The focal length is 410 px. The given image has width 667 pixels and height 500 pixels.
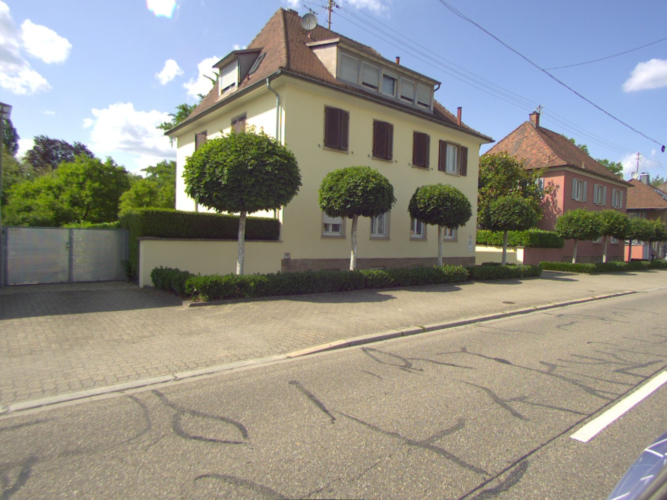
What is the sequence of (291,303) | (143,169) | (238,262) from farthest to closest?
1. (143,169)
2. (238,262)
3. (291,303)

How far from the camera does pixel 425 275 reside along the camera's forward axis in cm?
1353

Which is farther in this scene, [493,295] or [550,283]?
[550,283]

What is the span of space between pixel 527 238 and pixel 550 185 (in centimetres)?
494

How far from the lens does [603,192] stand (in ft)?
107

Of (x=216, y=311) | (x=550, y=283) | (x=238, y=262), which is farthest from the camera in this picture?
(x=550, y=283)

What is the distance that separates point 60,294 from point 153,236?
2692 mm

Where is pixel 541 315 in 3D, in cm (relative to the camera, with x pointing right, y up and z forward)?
(469, -141, 942)

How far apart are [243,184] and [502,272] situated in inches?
459

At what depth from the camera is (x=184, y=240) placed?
39.0ft

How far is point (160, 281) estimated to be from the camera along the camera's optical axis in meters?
10.3

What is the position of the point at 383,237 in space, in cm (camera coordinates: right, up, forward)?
(208, 49, 1715)

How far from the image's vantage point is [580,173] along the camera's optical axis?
29.4m

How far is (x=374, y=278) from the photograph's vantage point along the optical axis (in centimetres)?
1205

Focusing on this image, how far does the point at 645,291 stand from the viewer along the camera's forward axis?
1546cm

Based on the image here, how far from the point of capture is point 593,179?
3091 centimetres

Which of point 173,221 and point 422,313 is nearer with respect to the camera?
point 422,313

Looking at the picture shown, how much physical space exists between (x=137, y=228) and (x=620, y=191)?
3786cm

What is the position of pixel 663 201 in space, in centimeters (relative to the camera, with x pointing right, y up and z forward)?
(3404, 477, 4337)

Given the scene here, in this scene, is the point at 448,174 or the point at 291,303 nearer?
the point at 291,303

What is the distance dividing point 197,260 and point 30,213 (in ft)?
59.0

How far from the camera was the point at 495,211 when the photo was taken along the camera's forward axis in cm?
1845

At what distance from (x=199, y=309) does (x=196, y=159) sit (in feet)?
11.2
